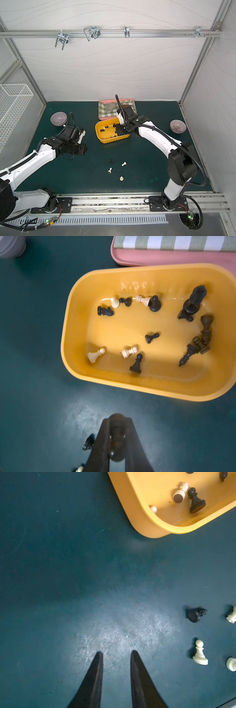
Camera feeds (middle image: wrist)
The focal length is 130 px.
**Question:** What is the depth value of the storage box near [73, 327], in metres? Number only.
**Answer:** 0.21

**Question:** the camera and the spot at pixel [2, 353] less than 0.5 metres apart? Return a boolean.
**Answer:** True

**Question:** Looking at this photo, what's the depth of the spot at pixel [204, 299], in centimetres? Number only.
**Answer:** 20

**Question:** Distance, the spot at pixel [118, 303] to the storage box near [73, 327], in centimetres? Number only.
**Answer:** 9

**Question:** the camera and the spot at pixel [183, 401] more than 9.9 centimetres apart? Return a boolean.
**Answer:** True

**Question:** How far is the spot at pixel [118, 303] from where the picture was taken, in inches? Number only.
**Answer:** 9

